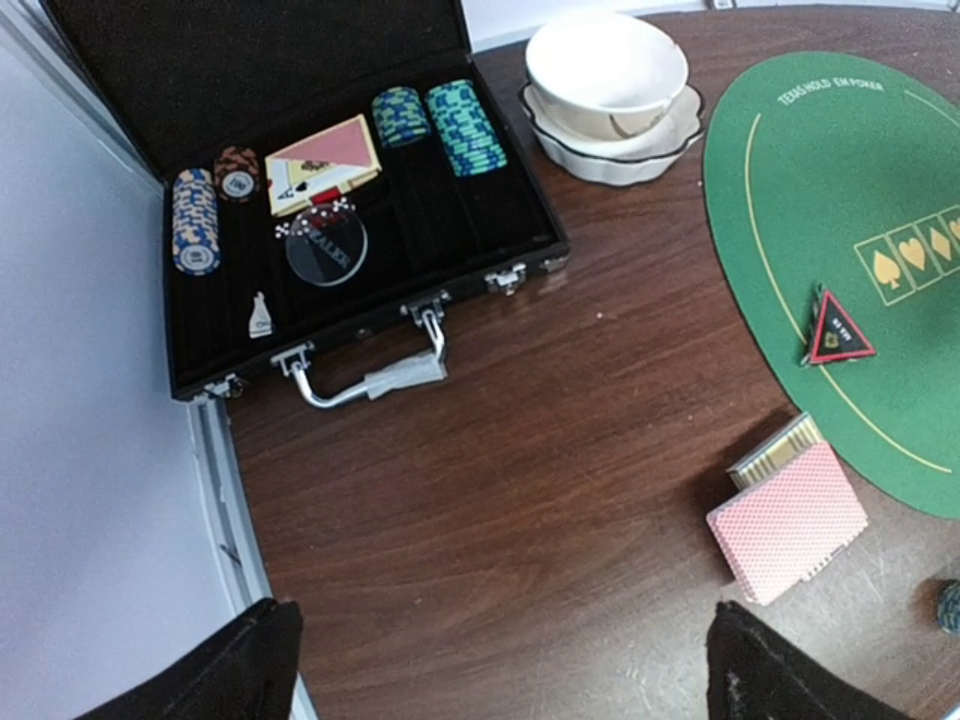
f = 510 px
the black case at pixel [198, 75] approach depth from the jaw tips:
311 millimeters
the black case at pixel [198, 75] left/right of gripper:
left
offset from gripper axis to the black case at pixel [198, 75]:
238 millimeters to the left, 178 millimeters up
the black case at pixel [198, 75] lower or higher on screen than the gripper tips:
higher
